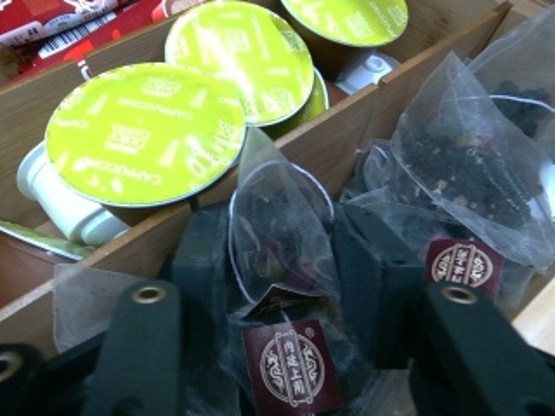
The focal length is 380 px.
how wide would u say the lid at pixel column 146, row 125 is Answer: 5.2 centimetres
